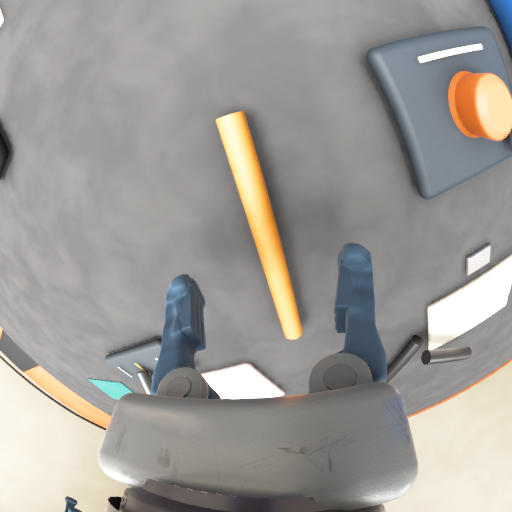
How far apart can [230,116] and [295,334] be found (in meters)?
0.17

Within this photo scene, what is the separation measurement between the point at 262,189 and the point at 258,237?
1.16 inches

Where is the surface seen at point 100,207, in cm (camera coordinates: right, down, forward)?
(-11.9, -3.7, 15.1)

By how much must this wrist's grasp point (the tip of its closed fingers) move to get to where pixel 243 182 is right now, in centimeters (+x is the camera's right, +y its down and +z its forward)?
(-1.2, -5.0, 0.1)

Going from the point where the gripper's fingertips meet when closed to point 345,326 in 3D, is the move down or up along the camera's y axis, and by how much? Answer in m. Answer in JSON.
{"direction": "down", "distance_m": 0.017}

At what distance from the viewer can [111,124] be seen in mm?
118

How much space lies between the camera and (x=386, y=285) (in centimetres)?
17.5

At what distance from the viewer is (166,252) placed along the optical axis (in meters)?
0.17

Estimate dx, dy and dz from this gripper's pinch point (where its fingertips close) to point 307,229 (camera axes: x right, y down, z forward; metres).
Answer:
(0.028, -0.028, 0.031)

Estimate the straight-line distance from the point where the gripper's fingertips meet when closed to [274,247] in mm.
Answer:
28

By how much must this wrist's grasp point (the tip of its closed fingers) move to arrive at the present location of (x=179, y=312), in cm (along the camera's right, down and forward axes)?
(-4.0, 1.5, -2.0)

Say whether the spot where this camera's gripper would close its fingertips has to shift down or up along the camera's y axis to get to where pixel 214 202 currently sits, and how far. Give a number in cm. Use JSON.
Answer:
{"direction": "up", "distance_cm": 4.5}

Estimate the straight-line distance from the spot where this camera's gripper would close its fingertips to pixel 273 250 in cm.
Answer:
2.7

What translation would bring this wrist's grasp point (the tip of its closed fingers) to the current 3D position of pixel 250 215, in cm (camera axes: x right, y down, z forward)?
(-0.9, -3.4, 1.3)

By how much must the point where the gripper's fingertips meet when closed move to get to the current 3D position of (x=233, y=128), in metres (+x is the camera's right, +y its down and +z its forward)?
(-0.017, -0.075, -0.015)

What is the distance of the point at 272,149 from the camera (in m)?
0.13

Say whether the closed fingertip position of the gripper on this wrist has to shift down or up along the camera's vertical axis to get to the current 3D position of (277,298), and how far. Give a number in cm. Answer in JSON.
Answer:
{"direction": "down", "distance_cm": 2.0}

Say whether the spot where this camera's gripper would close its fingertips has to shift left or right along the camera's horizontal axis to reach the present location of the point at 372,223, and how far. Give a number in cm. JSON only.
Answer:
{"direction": "right", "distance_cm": 7.4}

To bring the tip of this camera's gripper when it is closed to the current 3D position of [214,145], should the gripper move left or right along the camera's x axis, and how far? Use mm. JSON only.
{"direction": "left", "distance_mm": 30}
